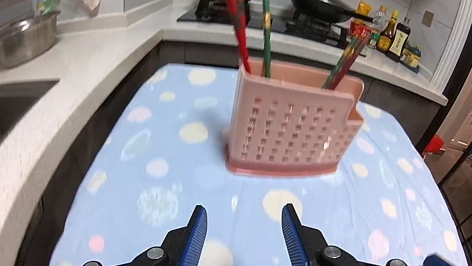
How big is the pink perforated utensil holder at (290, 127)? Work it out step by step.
Actual size ≈ 15.8 cm
Edge pixels: (288, 176), (305, 66)
Size in pixels = √((305 - 288)² + (176 - 66)²) = 111 px
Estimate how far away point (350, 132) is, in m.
0.29
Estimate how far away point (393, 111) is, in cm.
84.8
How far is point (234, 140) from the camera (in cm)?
28.6
